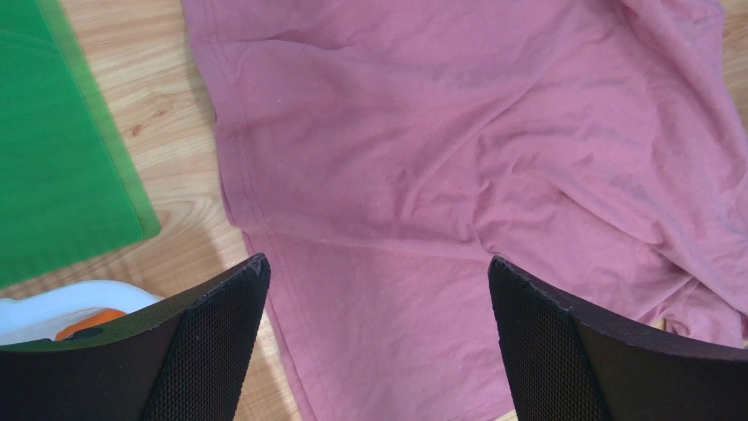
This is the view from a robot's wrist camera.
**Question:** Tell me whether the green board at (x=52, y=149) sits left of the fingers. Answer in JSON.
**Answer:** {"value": true}

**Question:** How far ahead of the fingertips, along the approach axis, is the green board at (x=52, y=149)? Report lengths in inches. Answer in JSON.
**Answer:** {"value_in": 4.7}

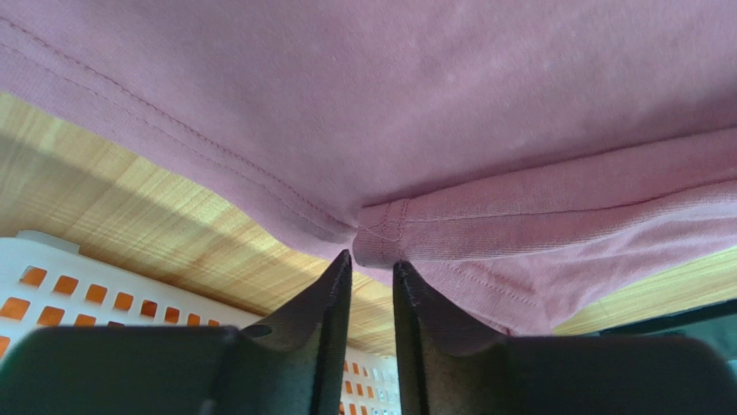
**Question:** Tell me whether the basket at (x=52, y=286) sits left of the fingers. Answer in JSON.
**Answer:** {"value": true}

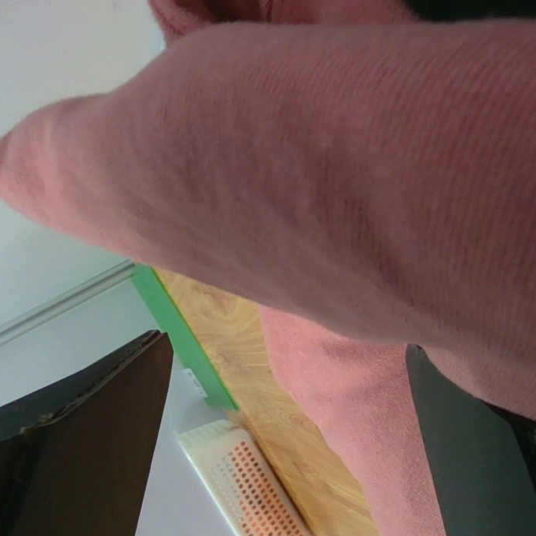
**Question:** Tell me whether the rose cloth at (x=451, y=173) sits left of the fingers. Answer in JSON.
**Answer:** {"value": false}

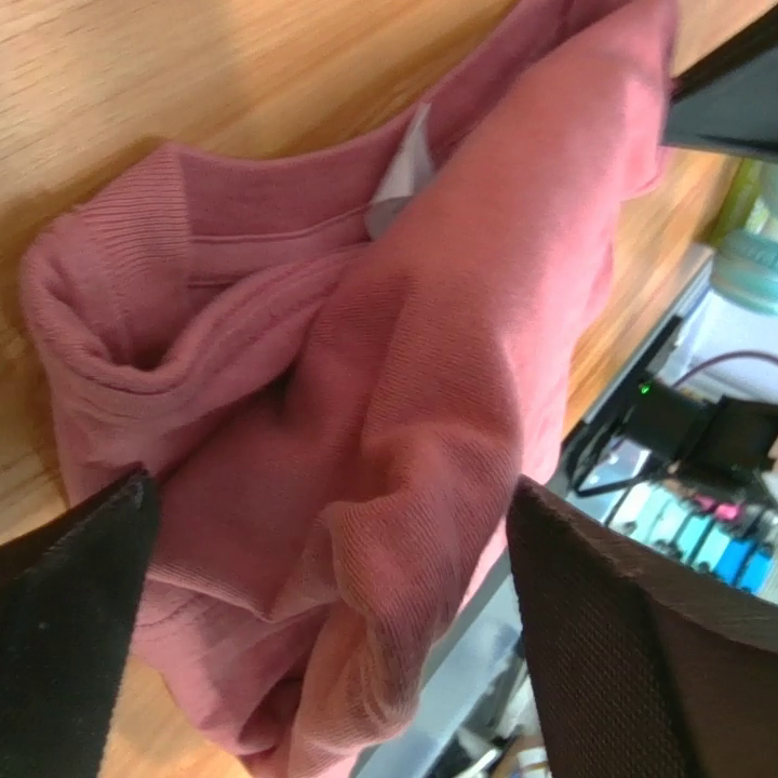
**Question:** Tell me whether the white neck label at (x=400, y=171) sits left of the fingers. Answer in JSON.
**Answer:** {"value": false}

